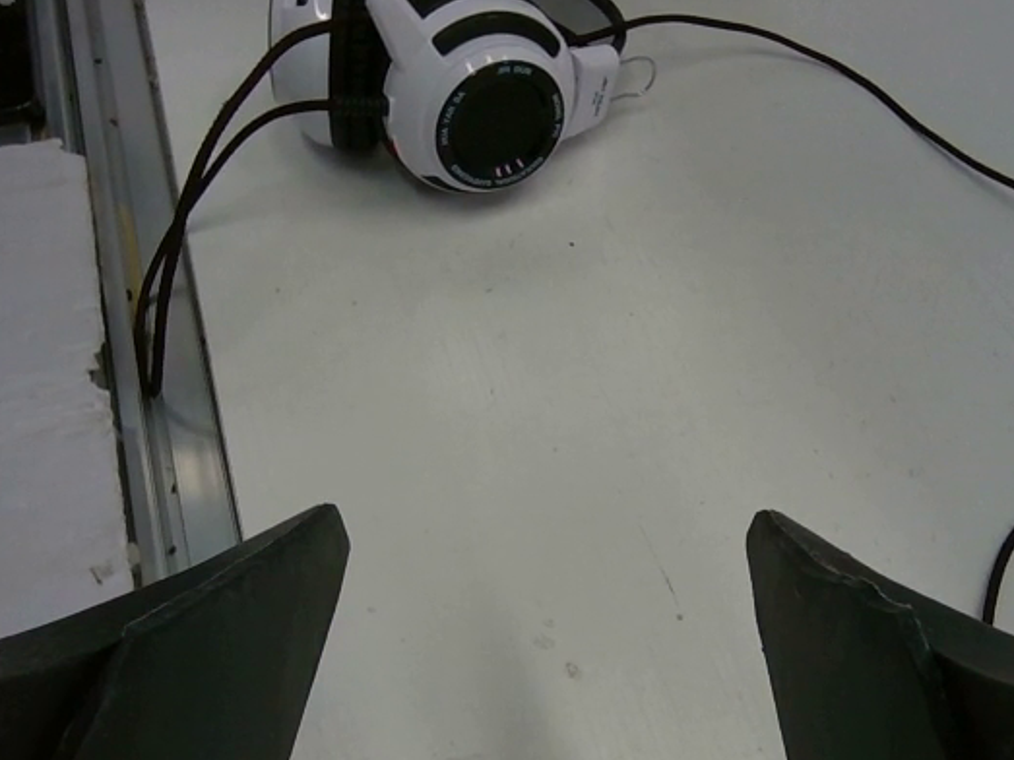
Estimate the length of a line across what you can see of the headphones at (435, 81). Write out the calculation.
True size ≈ 17.2 cm
Endpoints: (276, 65), (610, 99)
Size in pixels = √((610 - 276)² + (99 - 65)²) = 336 px
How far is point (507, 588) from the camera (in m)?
0.302
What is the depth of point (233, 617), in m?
0.102
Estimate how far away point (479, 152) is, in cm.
36.1
